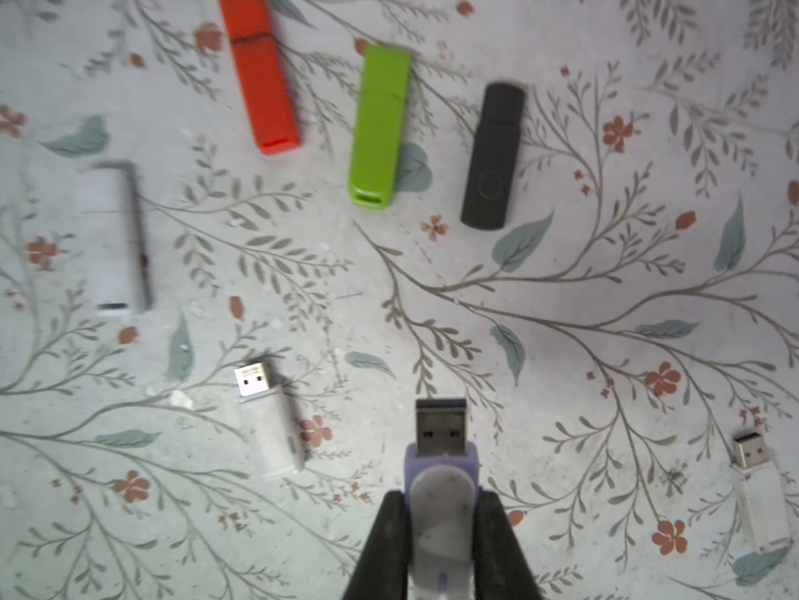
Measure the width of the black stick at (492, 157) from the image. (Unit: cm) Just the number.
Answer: 1.9
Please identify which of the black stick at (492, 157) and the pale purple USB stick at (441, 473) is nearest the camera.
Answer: pale purple USB stick
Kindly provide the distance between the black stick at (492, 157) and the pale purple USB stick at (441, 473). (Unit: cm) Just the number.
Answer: 11.5
